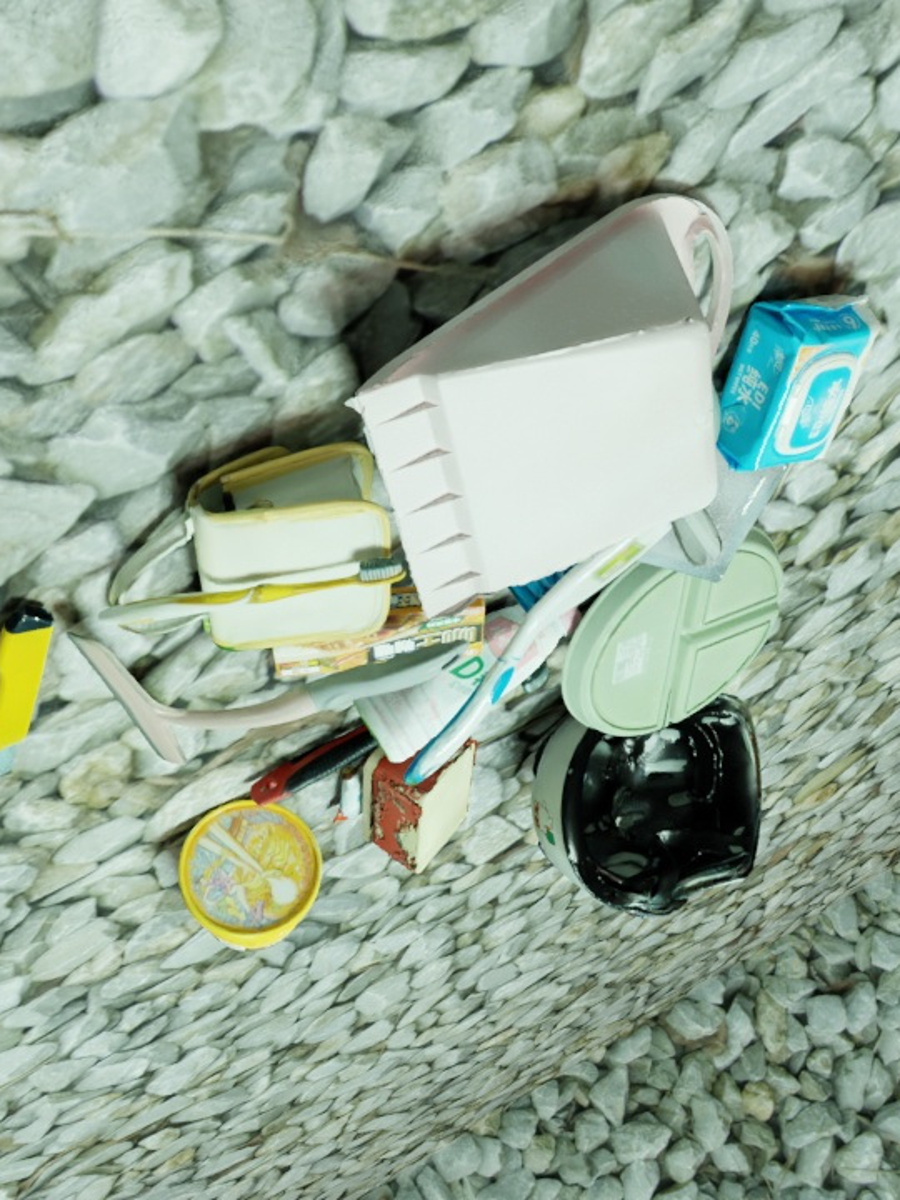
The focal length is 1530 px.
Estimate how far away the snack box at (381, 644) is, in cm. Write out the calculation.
Edges: (272, 651), (484, 603)
Actual size ≈ 15.8 cm
Size in pixels = √((484 - 272)² + (651 - 603)²) = 217 px
Depth = focal length · actual size / size in pixels = 1530 · 15.8 / 217 = 111.4 cm
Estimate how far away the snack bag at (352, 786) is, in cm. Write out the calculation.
Edges: (354, 761), (349, 821)
Actual size ≈ 5.4 cm
Size in pixels = √((354 - 349)² + (821 - 761)²) = 60 px
Depth = focal length · actual size / size in pixels = 1530 · 5.4 / 60 = 137.7 cm
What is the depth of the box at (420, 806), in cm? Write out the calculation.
Edges: (470, 739), (412, 871)
Actual size ≈ 12.9 cm
Size in pixels = √((470 - 412)² + (871 - 739)²) = 144 px
Depth = focal length · actual size / size in pixels = 1530 · 12.9 / 144 = 137.1 cm
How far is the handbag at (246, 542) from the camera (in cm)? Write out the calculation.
Edges: (109, 584), (405, 565)
Actual size ≈ 19.0 cm
Size in pixels = √((405 - 109)² + (584 - 565)²) = 297 px
Depth = focal length · actual size / size in pixels = 1530 · 19.0 / 297 = 97.9 cm
